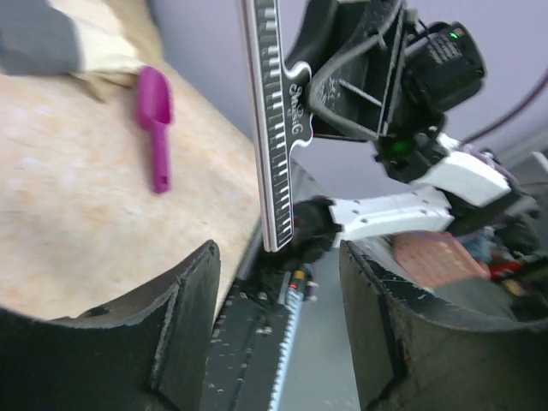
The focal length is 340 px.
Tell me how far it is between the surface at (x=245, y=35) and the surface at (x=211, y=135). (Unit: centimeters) 54.9 centimeters.
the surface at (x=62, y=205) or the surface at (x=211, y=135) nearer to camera The surface at (x=62, y=205).
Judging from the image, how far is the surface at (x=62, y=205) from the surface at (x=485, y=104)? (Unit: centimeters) 72.4 centimeters.
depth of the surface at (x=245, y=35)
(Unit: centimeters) 13.7 centimeters.
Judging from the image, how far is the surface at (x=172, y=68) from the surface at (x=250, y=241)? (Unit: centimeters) 40.2 centimeters.
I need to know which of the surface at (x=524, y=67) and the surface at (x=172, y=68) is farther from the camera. The surface at (x=172, y=68).
